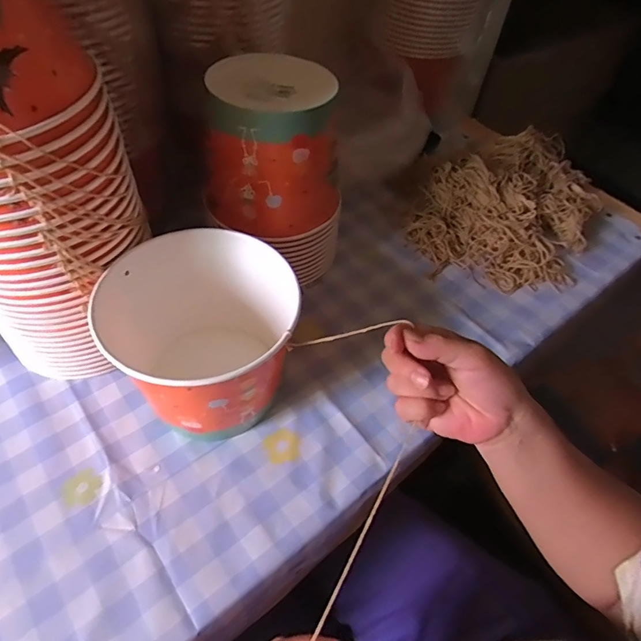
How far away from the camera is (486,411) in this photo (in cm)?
32.7

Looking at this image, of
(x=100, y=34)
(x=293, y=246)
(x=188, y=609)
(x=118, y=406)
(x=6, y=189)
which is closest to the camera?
(x=6, y=189)

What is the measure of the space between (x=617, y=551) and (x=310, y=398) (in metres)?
0.287

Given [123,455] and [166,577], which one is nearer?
[166,577]

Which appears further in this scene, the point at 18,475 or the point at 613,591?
the point at 18,475

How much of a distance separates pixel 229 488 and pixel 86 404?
0.170 meters

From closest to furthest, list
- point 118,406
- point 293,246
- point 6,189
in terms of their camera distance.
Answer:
point 6,189 → point 118,406 → point 293,246

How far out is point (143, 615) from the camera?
33.9cm

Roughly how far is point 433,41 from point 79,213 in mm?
661

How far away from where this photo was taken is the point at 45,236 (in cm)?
32.4

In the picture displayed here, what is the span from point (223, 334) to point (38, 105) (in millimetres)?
259

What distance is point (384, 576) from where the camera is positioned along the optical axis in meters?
0.517

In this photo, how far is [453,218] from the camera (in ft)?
2.116

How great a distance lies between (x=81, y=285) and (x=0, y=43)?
0.571ft

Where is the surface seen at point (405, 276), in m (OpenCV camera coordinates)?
(0.112, -0.057, 0.583)

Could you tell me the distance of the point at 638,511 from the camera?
1.222 feet

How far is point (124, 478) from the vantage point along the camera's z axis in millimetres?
400

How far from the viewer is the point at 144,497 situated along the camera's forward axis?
15.42 inches

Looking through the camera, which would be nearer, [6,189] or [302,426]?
[6,189]

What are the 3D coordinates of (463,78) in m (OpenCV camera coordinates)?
(0.244, -0.412, 0.758)

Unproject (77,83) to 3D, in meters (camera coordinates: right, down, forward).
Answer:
(-0.165, -0.160, 0.301)

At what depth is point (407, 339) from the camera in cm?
31.9

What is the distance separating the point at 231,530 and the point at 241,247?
0.250 m
